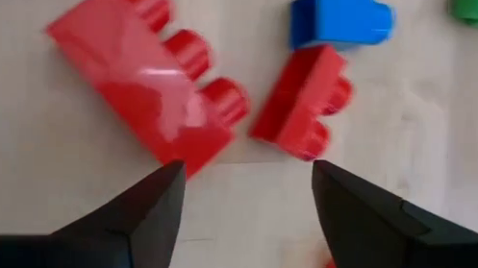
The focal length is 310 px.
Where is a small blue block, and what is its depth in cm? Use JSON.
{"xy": [339, 14], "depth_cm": 17.5}
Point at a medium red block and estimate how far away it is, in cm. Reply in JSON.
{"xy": [302, 101], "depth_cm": 17.0}
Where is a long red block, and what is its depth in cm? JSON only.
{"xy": [149, 78], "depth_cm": 14.7}
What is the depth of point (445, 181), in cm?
24.4
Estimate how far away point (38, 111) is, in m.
0.162
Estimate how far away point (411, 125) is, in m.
0.233
